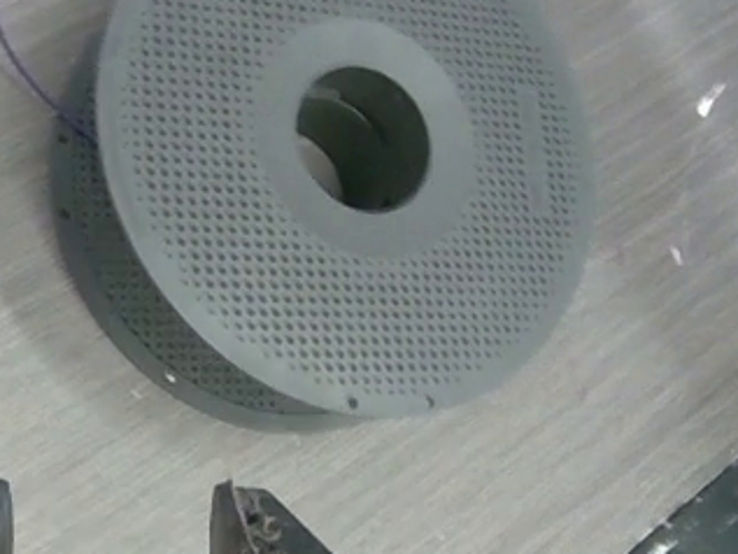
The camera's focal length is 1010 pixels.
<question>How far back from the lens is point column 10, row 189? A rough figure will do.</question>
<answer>36 centimetres</answer>
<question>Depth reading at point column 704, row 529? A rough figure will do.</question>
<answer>50 centimetres</answer>
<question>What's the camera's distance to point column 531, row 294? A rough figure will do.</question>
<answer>39 centimetres</answer>
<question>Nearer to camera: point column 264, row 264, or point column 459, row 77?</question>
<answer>point column 264, row 264</answer>
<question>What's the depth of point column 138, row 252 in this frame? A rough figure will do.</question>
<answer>31 centimetres</answer>
